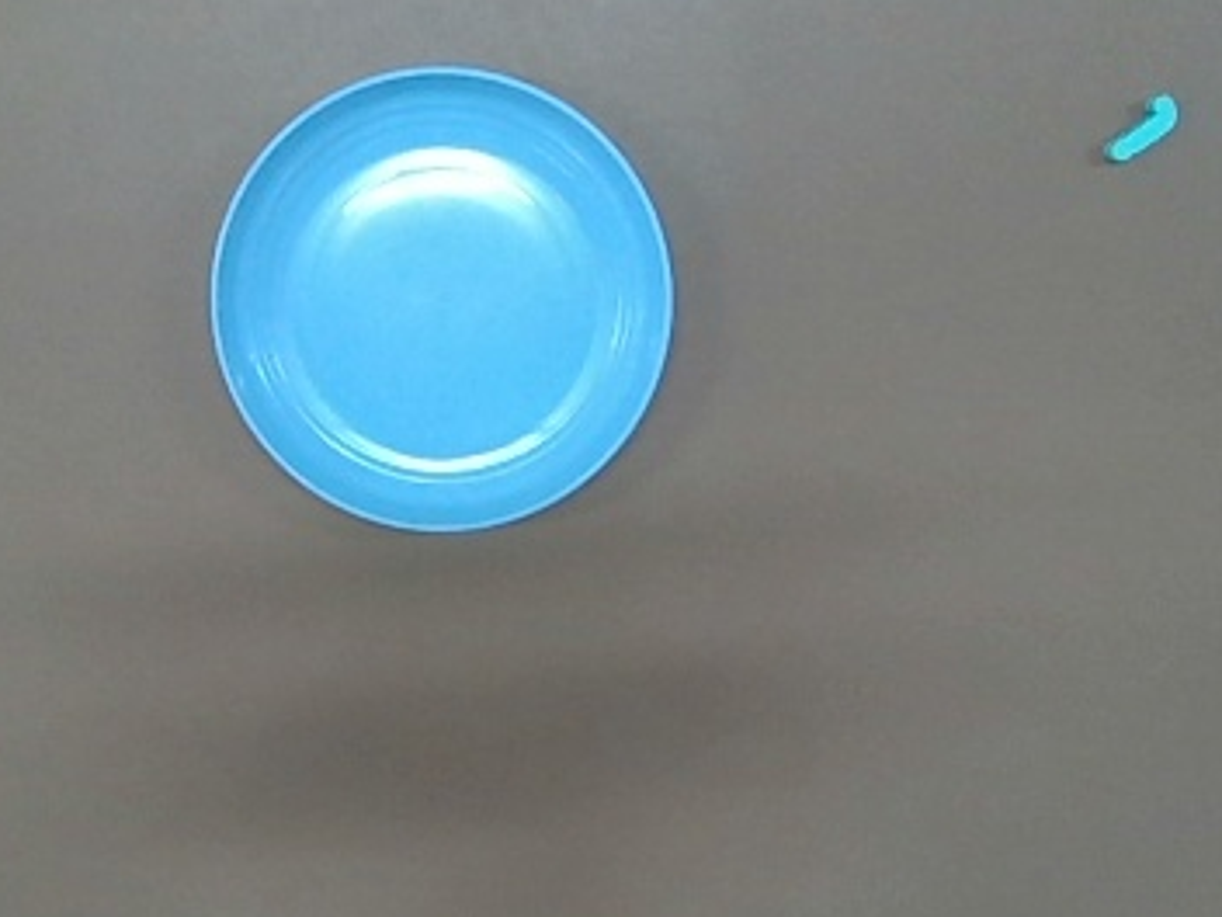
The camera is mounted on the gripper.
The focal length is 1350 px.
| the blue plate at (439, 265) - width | 197 millimeters |
